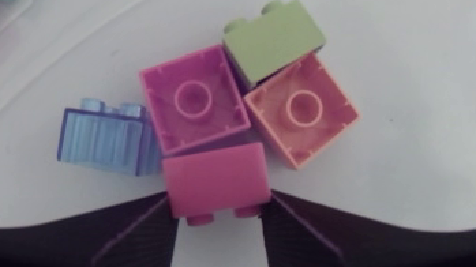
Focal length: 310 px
Operator: In terms of depth, which comes first from the camera: the desk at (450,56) or the pink brick?
Robot: the pink brick
Operator: How wide must the gripper open to fit around the pink brick?
Robot: 1.8 cm
Operator: how big is the pink brick lengthwise
Robot: 2.9 cm
